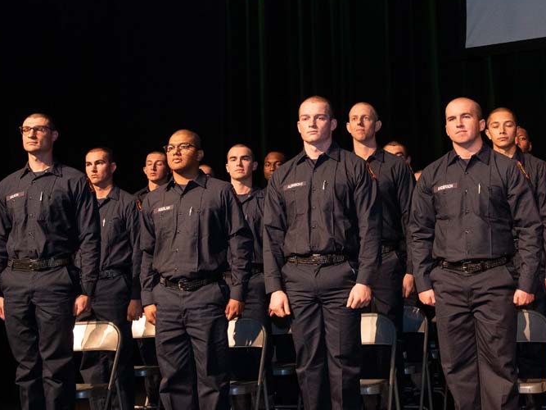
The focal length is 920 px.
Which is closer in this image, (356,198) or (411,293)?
(356,198)

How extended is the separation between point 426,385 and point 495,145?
1487mm

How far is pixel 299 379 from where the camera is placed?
436cm

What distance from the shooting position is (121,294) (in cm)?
552

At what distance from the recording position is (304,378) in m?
4.32

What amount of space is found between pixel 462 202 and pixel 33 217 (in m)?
2.15

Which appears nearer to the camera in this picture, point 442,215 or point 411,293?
point 442,215

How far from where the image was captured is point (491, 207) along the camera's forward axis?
13.3 feet

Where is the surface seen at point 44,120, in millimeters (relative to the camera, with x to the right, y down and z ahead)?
(-1175, -438, 4870)

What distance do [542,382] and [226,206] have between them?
1733mm

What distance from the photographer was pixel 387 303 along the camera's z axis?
503 centimetres

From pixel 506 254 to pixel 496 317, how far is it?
293mm

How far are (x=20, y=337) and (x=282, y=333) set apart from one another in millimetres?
1522

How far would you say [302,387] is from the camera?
14.2ft

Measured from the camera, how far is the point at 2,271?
16.1 ft

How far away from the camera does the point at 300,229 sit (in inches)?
172

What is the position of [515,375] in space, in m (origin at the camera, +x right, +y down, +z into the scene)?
(1.07, 0.75, 3.98)

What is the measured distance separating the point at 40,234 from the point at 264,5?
5.56m

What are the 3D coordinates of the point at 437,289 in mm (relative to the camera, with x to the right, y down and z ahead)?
(748, 386, 4146)

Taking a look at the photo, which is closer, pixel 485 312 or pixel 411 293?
pixel 485 312

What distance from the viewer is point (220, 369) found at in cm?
446
